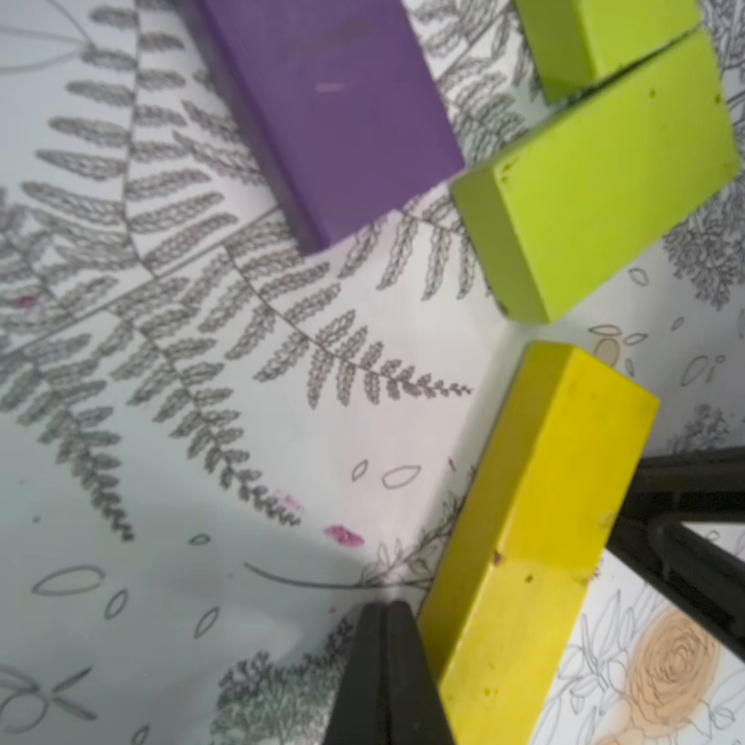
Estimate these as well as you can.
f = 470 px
Which one's nearer, the purple block at column 296, row 16 or the lime green block at column 572, row 201?
the purple block

Need the lime green block at column 572, row 201's length.
0.061 m

is the lime green block at column 572, row 201 over 0.05 m wide
no

